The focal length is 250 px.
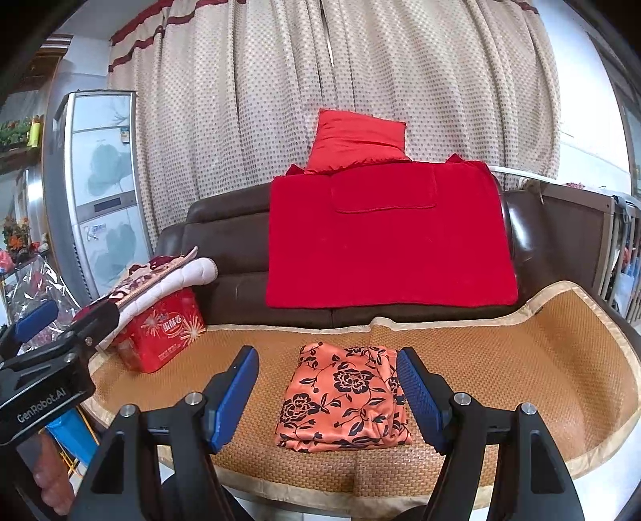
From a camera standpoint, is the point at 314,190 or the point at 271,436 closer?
the point at 271,436

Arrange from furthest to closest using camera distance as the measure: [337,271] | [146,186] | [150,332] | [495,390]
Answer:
[146,186], [337,271], [150,332], [495,390]

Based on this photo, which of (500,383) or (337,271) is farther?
(337,271)

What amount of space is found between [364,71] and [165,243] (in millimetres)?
1438

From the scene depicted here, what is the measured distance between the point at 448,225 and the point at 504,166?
0.676 metres

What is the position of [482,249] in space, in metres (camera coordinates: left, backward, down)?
(-0.564, -0.737, -0.107)

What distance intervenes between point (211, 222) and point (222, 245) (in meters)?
0.160

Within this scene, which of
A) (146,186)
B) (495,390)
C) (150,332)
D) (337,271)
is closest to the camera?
(495,390)

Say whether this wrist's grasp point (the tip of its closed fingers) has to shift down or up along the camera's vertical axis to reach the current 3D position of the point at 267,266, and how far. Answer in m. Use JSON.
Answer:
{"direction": "up", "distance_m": 0.086}

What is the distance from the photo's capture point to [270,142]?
3.484ft

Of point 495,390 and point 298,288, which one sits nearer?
point 495,390

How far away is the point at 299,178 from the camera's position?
0.936 m

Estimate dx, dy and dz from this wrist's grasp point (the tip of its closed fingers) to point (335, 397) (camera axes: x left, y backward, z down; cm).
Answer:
(-2.2, -29.3, 18.3)

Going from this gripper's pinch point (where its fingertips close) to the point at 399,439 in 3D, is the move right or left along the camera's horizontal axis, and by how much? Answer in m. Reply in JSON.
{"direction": "right", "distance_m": 0.129}

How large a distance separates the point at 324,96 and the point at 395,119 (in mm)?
374

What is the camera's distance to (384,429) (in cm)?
33.2

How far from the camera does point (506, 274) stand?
70.2 cm

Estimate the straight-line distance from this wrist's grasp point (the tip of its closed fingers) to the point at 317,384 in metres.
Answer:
0.378

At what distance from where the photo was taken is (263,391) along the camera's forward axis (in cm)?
53.0

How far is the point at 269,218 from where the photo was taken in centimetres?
91.6

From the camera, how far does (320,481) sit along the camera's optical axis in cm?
33.1

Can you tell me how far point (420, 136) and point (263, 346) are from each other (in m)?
1.180

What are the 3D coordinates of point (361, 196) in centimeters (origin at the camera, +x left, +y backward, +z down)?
(-14.2, -85.5, -30.3)

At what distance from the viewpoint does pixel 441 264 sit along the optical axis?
2.489ft

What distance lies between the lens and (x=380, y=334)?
672 millimetres

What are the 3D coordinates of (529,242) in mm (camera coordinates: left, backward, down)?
(-845, -735, -152)

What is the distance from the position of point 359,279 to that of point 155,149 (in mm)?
1426
